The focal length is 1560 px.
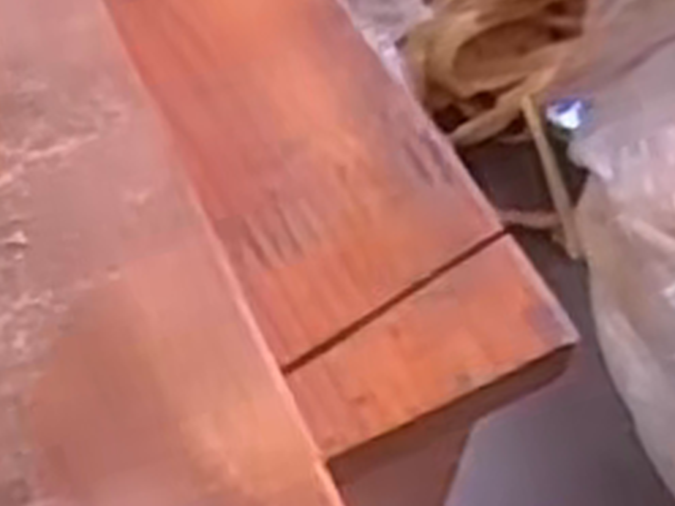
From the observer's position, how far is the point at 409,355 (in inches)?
12.56

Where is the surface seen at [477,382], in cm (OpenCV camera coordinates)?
(2.8, 2.6, 31.8)

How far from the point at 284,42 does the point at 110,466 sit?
0.372 feet

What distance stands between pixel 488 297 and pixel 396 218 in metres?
0.026

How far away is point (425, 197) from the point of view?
0.337 meters

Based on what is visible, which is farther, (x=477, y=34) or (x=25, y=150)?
(x=477, y=34)

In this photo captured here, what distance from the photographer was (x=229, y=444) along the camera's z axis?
0.297 m

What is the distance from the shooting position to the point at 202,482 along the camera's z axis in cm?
29.3

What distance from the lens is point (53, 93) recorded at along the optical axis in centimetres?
33.3

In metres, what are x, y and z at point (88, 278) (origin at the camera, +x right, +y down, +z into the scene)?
(-0.050, 0.005, 0.311)

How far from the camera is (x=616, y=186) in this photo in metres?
0.673

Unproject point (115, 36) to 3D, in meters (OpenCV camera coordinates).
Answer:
(-0.049, -0.048, 0.345)

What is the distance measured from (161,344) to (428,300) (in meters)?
0.057

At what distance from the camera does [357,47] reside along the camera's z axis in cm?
35.8

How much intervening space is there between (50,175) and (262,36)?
0.209 ft

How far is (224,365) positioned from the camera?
12.01 inches

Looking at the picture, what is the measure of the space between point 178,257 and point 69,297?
0.024 meters

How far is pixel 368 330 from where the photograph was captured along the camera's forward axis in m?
0.322

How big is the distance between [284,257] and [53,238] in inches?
1.92
